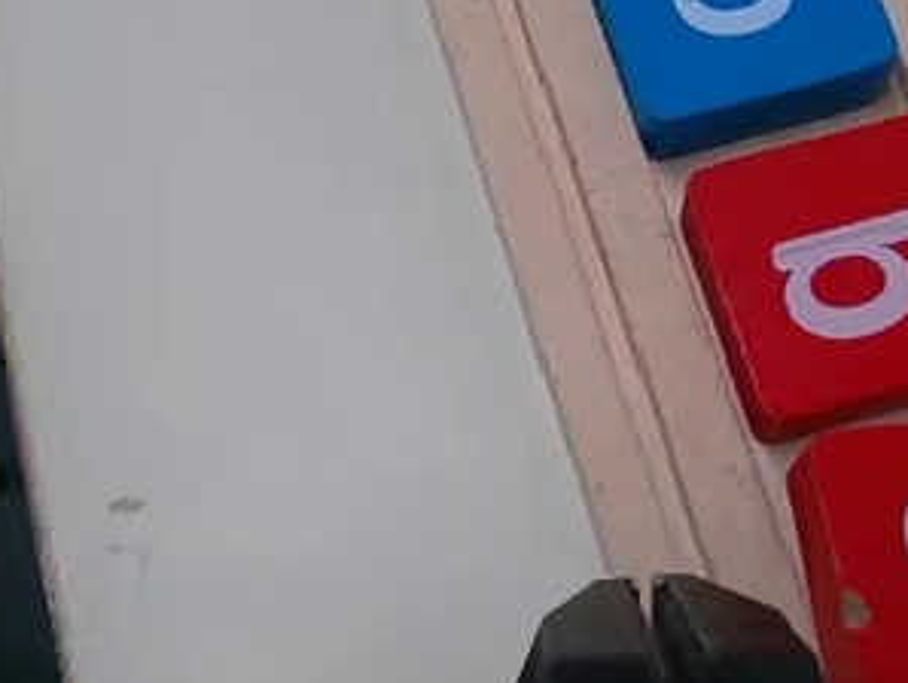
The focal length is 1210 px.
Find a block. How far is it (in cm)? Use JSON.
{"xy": [857, 285], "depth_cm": 13.3}
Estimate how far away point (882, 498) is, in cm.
12.1
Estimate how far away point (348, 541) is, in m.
0.138
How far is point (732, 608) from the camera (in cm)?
9.2
